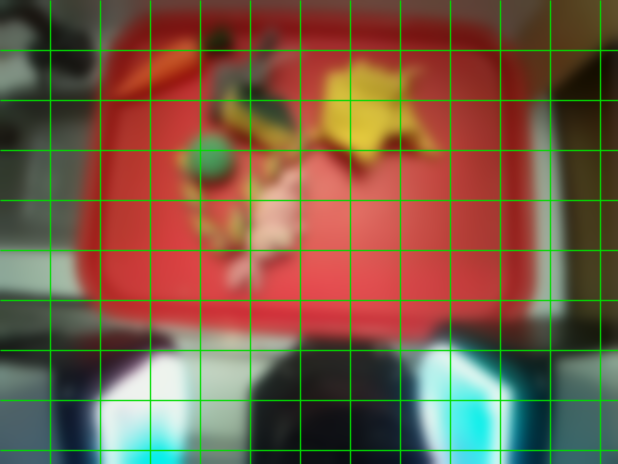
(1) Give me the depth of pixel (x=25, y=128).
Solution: 31.7 centimetres
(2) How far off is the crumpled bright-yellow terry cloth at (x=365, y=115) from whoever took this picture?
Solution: 26.4 centimetres
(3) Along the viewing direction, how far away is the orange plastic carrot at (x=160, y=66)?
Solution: 29.1 centimetres
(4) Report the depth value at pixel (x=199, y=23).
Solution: 29.9 centimetres
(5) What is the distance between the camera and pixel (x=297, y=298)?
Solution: 27.9 centimetres
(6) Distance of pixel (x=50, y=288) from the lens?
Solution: 30.1 centimetres
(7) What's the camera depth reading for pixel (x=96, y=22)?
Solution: 30.4 centimetres
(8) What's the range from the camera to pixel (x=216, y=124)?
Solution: 30.0 centimetres
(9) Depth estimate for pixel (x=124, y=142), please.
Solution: 30.1 centimetres
